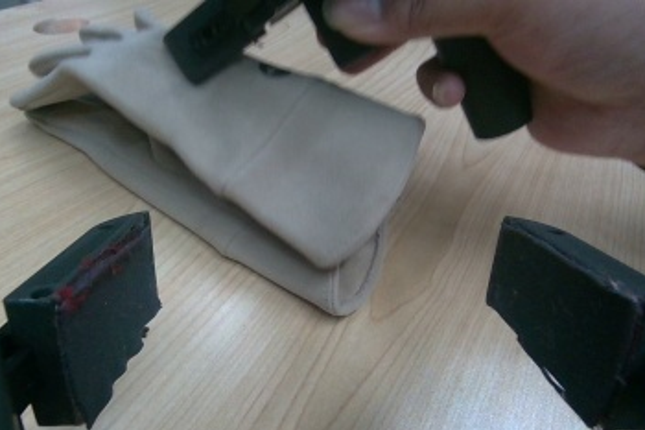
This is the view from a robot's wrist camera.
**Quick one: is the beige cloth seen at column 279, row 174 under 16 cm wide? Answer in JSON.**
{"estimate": true}

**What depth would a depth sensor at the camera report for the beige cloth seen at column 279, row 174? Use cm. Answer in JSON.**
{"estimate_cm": 17.0}

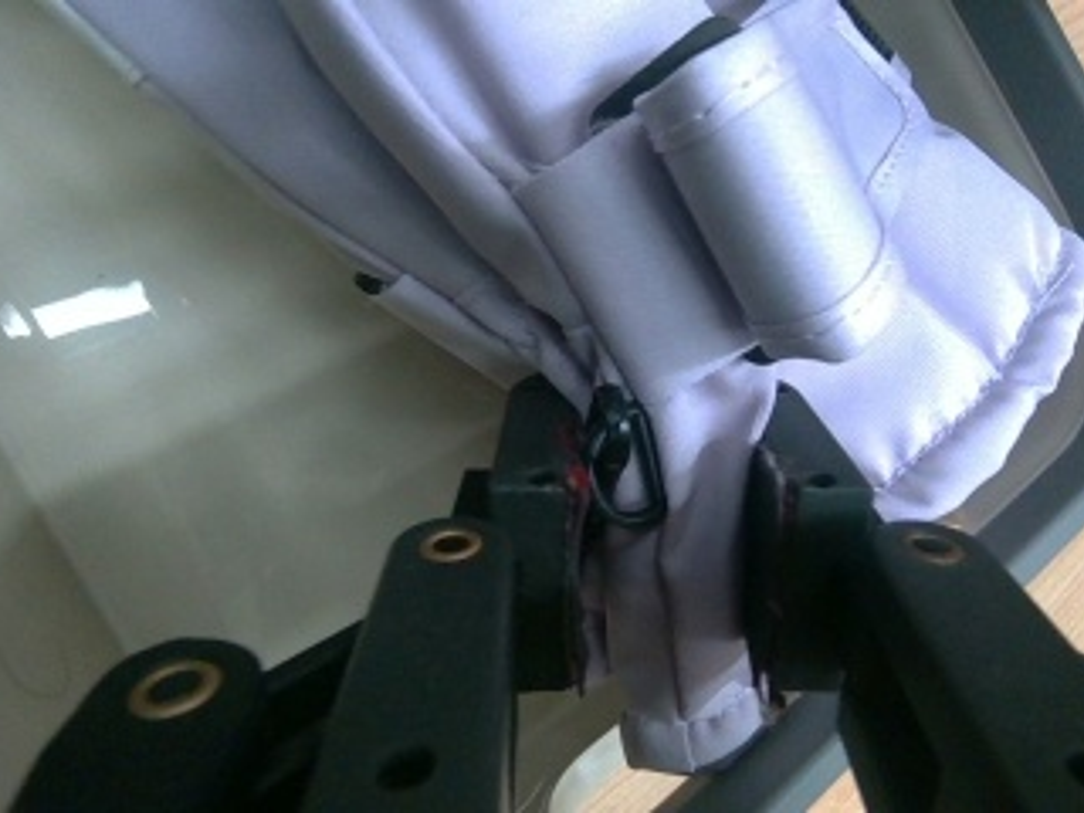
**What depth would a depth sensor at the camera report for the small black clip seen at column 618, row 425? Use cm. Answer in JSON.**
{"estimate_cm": 8.4}

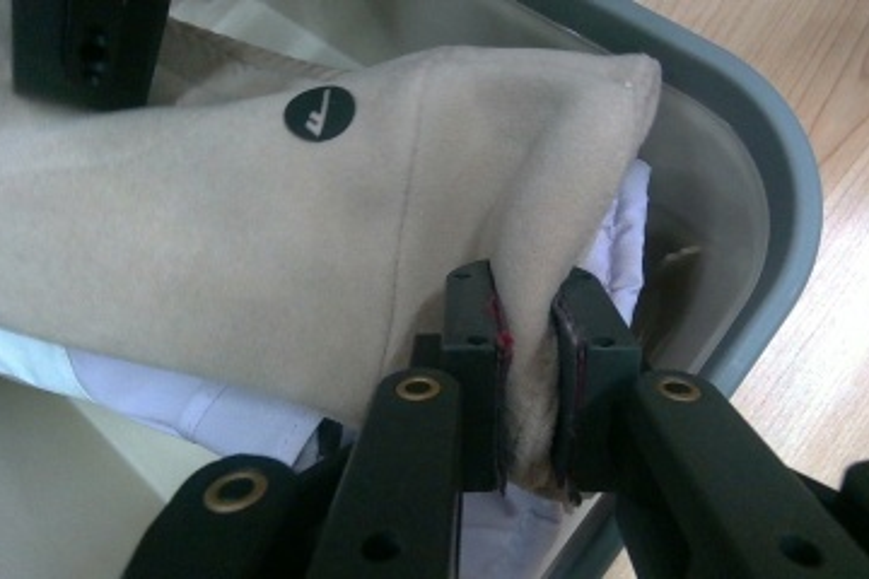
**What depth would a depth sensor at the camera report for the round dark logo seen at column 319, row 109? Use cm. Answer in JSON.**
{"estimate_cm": 9.6}

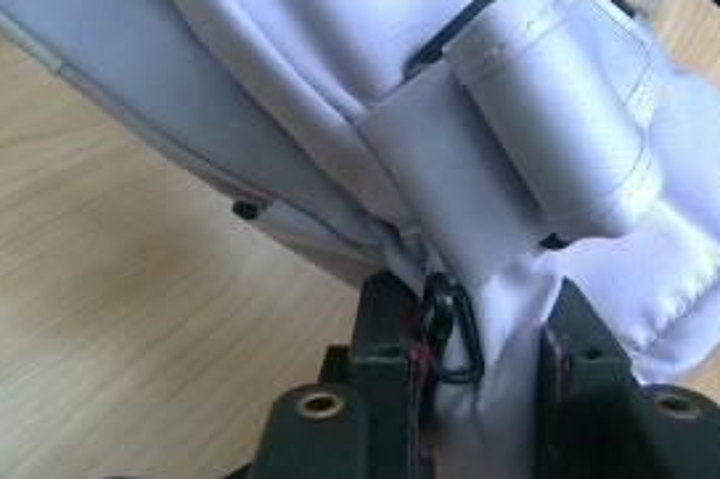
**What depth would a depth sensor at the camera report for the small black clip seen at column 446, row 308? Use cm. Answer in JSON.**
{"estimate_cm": 8.4}

